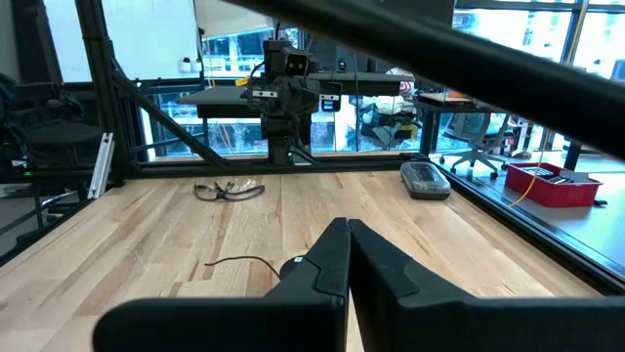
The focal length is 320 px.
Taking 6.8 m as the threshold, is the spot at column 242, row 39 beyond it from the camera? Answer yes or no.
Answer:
No
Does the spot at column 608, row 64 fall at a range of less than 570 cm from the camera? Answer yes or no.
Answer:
Yes
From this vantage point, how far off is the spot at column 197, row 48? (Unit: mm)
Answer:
2999 mm
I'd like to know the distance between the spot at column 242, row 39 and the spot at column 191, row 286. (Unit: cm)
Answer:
321.5 cm
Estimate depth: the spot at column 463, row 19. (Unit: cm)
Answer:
346.2 cm
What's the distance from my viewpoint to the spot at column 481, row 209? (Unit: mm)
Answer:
571 mm
